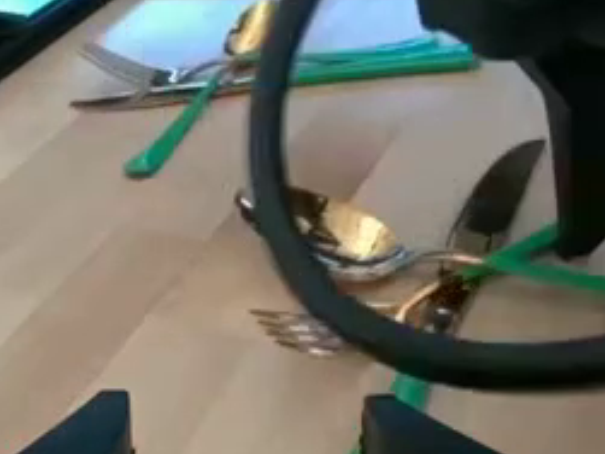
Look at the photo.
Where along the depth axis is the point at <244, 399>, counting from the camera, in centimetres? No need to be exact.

Around 25 cm.

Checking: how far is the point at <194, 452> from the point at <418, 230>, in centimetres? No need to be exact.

Around 13 cm.

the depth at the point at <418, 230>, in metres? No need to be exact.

Around 0.32 m.

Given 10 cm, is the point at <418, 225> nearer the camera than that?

No.

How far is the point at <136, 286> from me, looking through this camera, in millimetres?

Around 313 mm.

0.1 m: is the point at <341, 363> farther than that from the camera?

Yes.

